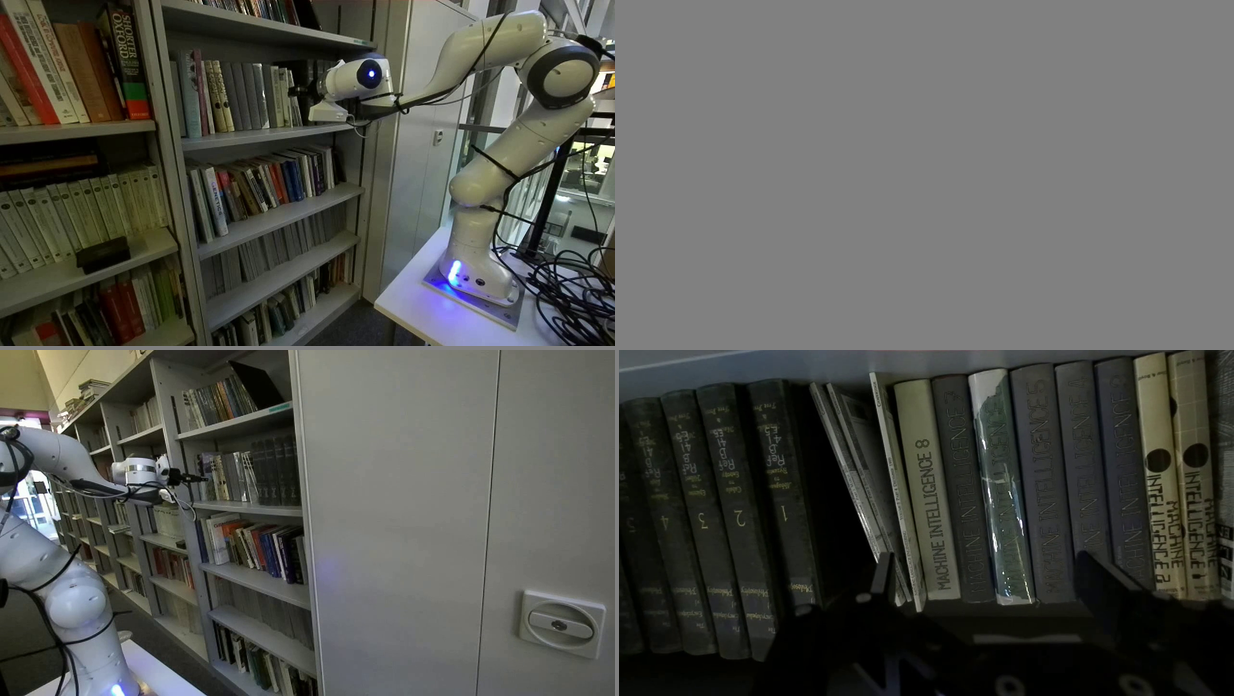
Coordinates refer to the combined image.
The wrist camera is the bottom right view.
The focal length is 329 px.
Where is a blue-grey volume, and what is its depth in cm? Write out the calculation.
Location: (1124, 471)
Edge pixels: (1106, 476), (1144, 472)
Span in pixels = √((1144 - 1106)² + (476 - 472)²) = 38 px
Physical span ≈ 3.7 cm
Distance from the camera = focal length · physical span / span in pixels = 329 · 3.7 / 38 = 32.0 cm
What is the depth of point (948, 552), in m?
0.383
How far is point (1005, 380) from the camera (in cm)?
33.3
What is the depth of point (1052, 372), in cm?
32.6
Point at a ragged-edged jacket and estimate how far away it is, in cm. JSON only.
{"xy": [1001, 489], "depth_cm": 35.4}
